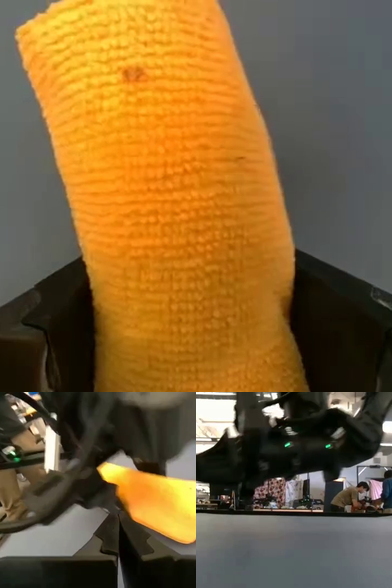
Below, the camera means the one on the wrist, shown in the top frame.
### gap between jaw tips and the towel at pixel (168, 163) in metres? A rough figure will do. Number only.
0.05

